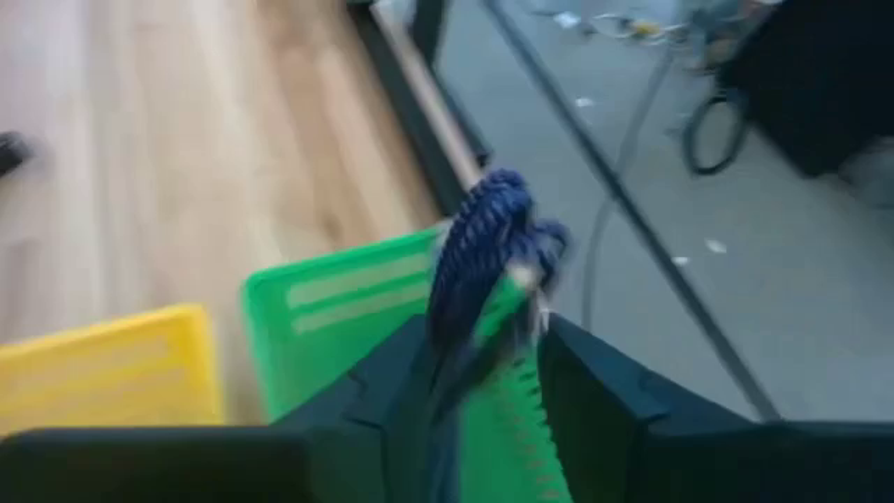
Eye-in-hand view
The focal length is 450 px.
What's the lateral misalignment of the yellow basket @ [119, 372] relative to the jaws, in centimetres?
14.1 cm to the left
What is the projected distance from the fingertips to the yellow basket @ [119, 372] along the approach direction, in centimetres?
roughly 5.7 cm
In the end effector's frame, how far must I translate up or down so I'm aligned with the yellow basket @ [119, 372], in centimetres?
5.3 cm down
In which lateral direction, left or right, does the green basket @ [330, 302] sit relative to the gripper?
left
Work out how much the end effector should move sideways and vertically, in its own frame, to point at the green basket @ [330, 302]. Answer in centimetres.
6.4 cm to the left, 4.1 cm down
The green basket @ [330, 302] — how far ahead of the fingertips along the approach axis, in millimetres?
roughly 97 mm
